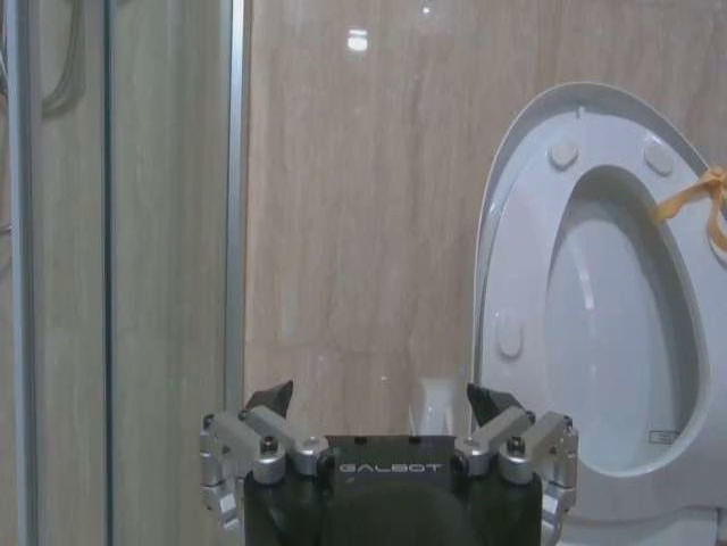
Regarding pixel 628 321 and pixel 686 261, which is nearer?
pixel 686 261

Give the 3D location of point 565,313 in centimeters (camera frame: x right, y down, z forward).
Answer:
(28.4, 3.6, 52.5)

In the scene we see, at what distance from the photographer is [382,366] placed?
804mm

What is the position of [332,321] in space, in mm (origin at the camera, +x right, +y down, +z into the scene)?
(-79, 67, 800)

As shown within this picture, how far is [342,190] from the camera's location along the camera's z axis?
79.0 centimetres

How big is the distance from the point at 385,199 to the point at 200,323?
42.7cm

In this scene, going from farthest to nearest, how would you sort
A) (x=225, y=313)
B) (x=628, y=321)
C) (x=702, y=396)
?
1. (x=225, y=313)
2. (x=628, y=321)
3. (x=702, y=396)

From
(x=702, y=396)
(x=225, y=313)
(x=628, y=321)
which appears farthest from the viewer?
(x=225, y=313)

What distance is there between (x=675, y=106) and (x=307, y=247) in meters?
0.83

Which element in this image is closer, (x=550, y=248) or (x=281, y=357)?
(x=550, y=248)

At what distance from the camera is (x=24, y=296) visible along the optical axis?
0.41m

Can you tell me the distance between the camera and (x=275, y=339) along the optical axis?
0.80 meters

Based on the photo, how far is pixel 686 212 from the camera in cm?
47.5

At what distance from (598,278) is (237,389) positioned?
695 mm

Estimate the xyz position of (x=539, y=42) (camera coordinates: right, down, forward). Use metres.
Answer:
(0.368, -0.385, 0.782)

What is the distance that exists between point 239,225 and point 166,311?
0.19 m

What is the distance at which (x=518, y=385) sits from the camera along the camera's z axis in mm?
444

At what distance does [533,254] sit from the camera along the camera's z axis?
1.543 feet

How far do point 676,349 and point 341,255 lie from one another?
57.8 centimetres

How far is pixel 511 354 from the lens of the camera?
1.466 ft

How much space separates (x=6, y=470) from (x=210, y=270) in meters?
0.55

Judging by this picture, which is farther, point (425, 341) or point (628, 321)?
point (425, 341)

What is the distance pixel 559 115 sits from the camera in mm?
517
